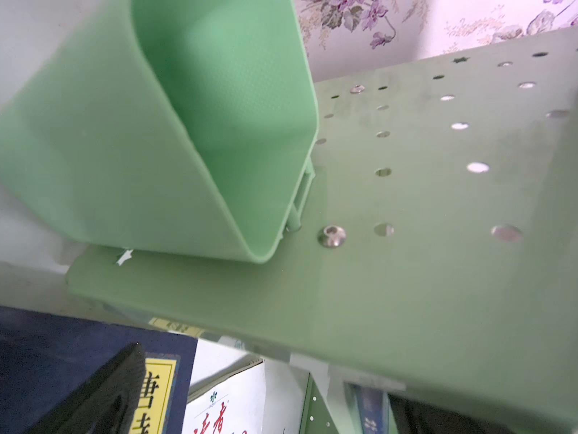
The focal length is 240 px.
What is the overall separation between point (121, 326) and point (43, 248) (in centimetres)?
4.9

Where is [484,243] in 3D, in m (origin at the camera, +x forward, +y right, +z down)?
(0.072, 0.053, 0.007)

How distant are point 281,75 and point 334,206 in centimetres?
5.7

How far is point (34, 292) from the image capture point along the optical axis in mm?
94

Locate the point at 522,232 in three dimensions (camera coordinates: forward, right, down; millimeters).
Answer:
(72, 62, 4)

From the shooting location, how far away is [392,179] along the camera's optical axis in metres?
0.097

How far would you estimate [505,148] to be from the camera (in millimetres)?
95

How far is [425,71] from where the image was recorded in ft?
0.519

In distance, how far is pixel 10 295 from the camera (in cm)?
8.7

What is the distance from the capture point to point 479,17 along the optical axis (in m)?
0.270

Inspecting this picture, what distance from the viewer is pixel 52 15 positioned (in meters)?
0.099

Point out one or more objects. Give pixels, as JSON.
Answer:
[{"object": "green cup", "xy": [167, 132]}]

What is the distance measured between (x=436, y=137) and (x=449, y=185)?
0.100 ft

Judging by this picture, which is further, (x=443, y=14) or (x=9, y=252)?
(x=443, y=14)

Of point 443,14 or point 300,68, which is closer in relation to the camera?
point 300,68

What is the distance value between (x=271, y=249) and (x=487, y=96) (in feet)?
0.408

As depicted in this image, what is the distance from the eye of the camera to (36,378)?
3.27 inches

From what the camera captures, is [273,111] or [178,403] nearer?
[273,111]
